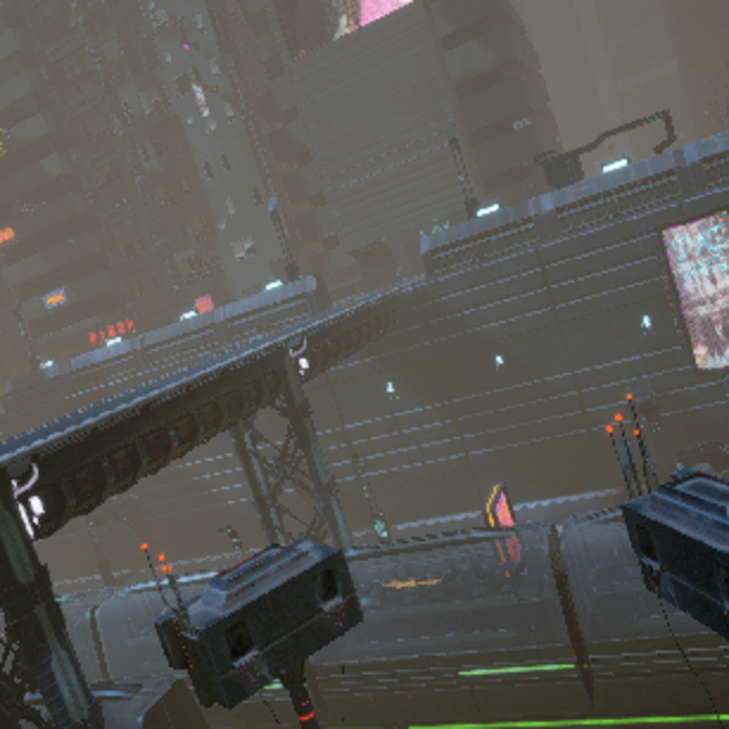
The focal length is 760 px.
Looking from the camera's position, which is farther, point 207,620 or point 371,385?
point 371,385

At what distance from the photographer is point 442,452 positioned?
1545 inches

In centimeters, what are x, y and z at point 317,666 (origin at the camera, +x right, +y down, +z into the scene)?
(-156, 949, 2329)

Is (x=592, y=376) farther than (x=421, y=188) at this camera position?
No

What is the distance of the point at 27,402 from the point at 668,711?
41388 mm

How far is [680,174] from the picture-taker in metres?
33.9

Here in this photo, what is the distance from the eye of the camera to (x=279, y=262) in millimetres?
55486

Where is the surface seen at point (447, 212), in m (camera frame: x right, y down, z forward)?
(4.85, -9.17, 47.84)

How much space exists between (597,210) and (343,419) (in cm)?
1604

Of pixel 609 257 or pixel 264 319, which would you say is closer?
pixel 609 257

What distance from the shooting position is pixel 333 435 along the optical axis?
4099 centimetres

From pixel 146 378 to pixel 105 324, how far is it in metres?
17.6

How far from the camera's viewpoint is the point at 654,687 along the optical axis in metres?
20.2

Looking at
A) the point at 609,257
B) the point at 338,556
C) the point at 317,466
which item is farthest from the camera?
the point at 609,257

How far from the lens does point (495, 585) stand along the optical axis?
22.8m

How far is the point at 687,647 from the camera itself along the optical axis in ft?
64.4

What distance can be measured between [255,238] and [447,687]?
38.1 metres

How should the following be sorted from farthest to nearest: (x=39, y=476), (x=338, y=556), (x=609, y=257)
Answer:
(x=609, y=257), (x=39, y=476), (x=338, y=556)

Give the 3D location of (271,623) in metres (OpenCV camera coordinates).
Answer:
(-1.38, 3.79, 10.79)

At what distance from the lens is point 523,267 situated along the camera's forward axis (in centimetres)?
3615

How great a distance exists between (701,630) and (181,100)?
47.3 meters

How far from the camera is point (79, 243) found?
55015 mm

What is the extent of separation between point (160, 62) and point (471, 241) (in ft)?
96.1
